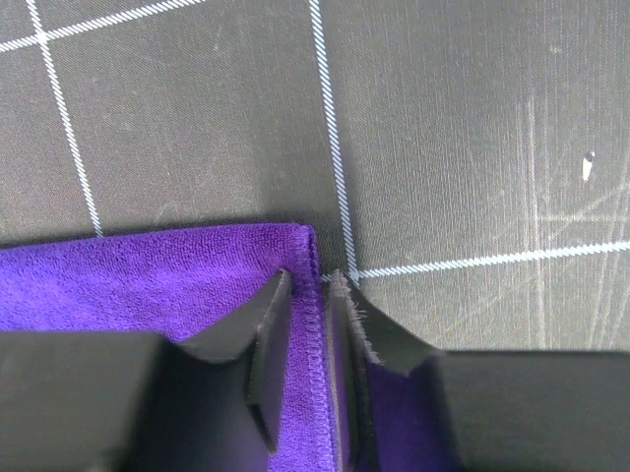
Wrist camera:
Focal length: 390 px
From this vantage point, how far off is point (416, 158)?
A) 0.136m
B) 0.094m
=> A
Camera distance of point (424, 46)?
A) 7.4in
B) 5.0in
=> B
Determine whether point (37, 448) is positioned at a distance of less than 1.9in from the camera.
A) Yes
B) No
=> A
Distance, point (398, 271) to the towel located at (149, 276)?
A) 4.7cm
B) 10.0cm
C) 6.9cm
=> B
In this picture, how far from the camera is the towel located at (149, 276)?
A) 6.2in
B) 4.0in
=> A
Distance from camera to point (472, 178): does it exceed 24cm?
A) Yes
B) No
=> B
